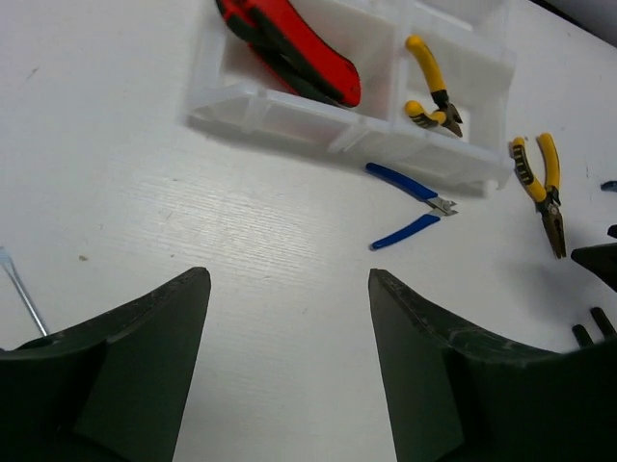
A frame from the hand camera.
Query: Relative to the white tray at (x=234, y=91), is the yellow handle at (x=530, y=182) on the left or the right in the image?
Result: Right
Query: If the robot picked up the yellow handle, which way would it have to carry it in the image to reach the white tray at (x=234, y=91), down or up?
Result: Up
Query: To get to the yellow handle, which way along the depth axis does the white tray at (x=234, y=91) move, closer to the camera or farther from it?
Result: Farther
